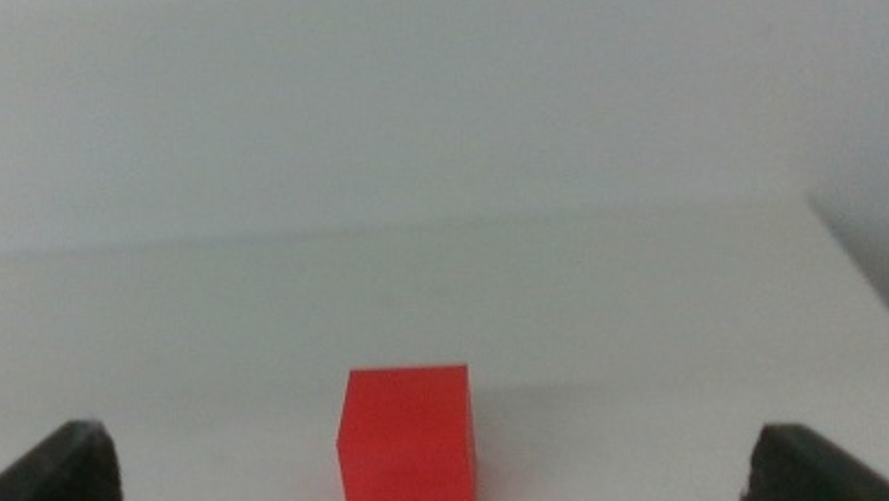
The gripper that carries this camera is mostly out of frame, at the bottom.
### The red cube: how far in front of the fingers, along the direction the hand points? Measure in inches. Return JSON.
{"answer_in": 9.0}

